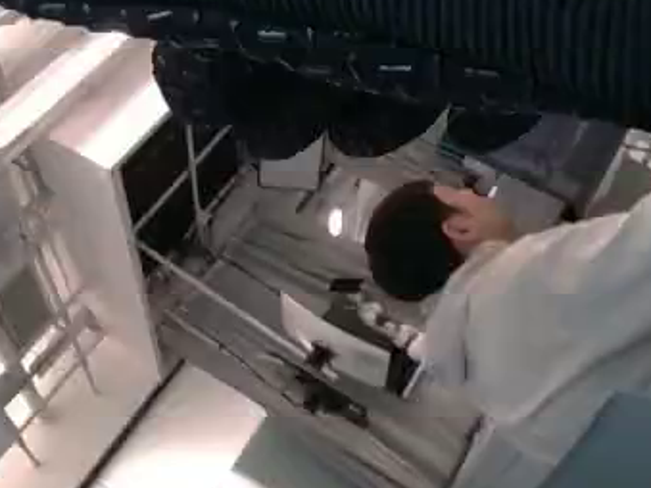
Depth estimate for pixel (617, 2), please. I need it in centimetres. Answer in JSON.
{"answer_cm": 6.5}

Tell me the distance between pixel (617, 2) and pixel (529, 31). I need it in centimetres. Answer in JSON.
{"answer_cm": 0.7}

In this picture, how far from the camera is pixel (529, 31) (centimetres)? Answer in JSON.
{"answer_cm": 6.9}

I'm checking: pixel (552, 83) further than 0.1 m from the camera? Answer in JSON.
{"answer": false}

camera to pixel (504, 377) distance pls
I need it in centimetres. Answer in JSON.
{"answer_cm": 114.5}

